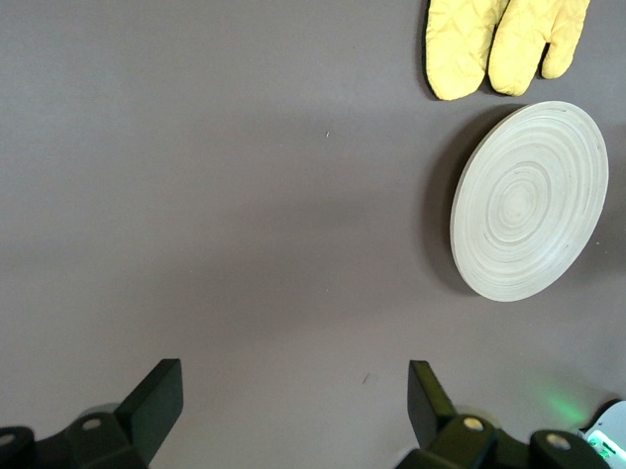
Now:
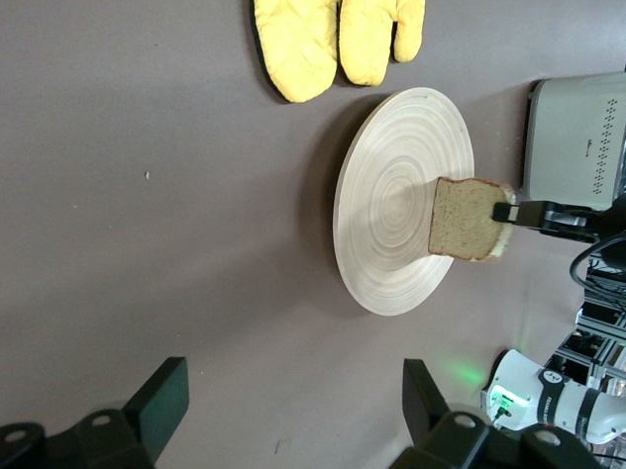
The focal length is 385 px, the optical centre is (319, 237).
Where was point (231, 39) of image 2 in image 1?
[404, 47]
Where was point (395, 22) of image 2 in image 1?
[548, 43]
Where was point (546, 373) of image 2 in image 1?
out of view
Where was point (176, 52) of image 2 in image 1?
[365, 53]
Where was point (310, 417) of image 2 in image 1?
[398, 367]
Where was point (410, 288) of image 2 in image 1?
[514, 283]
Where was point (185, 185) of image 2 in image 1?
[349, 147]
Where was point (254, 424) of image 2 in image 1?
[353, 350]
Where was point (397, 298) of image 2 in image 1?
[499, 287]
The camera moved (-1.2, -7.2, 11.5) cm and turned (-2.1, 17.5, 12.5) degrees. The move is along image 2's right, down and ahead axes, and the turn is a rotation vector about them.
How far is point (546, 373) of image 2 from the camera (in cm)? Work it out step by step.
Match in image 1: out of view, so can't triangulate
Estimated depth ≈ 91.0 cm
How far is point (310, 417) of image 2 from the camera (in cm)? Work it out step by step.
Match in image 1: (398, 367)
Lens distortion: small
With the camera's turn undone = (398, 367) rotated by (2.1, -17.5, -12.5) degrees = (304, 342)
Disparity in y = 342 - 417 = -75 px
Pixels from centre = 342 - 237 = 105 px
Depth = (focal length * move down - pixels from centre * move ahead) / disparity = (385 * (-7.2) - 105 * 11.5) / (-75) = (-2772 - 1207.5) / (-75) = -3979.5 / (-75) = 53.1 cm
